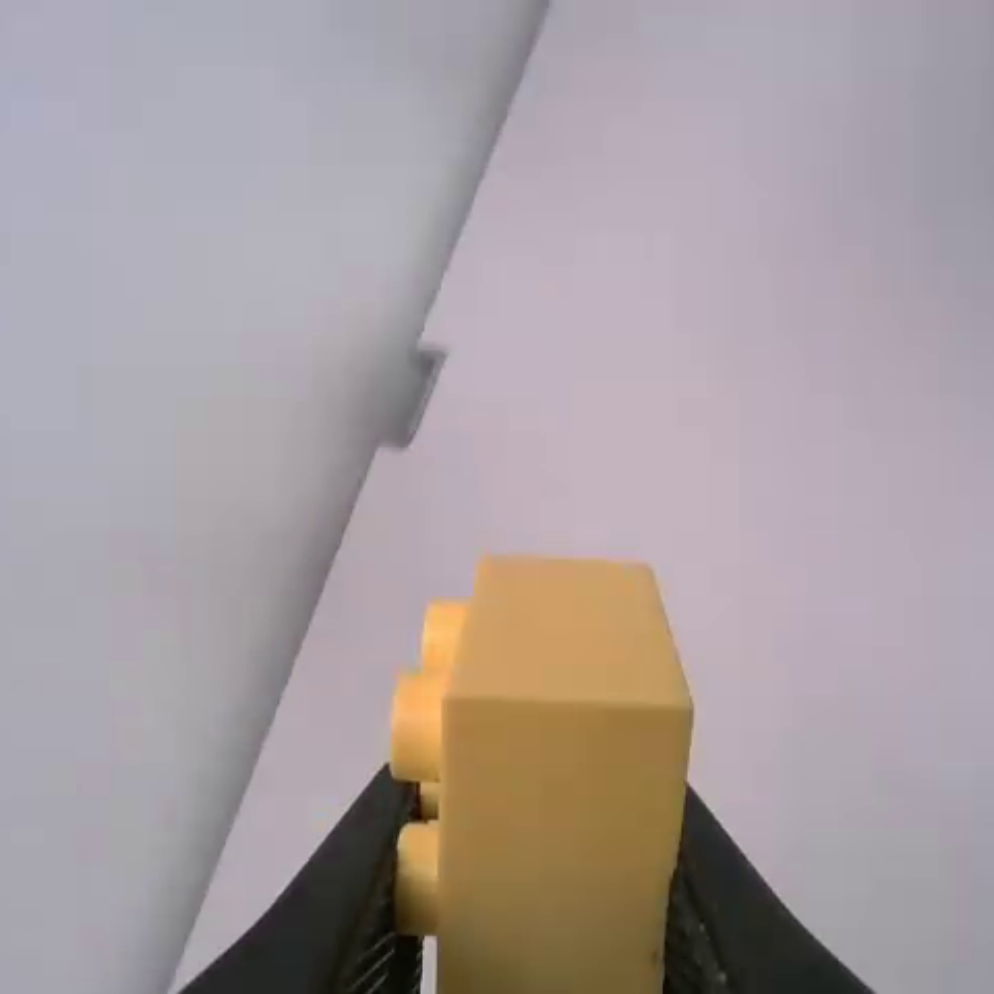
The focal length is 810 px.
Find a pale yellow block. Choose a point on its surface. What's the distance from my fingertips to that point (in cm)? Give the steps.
Where the fingertips would meet: pixel (529, 798), depth ≈ 9.5 cm
Pale yellow block: pixel (570, 703), depth ≈ 6.6 cm
Ahead = object depth - fingertip depth = 6.6 - 9.5 = -2.9 cm
Right of the fingertips ≈ 0.3 cm
Down from the fingertips ≈ -1.8 cm
Total distance = sqrt(ahead^2 + right^2 + down^2) = sqrt((-2.9)^2 + 0.3^2 + (-1.8)^2) = 3.4 cm
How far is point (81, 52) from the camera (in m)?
0.37
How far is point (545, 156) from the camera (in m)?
0.48
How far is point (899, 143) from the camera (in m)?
0.34
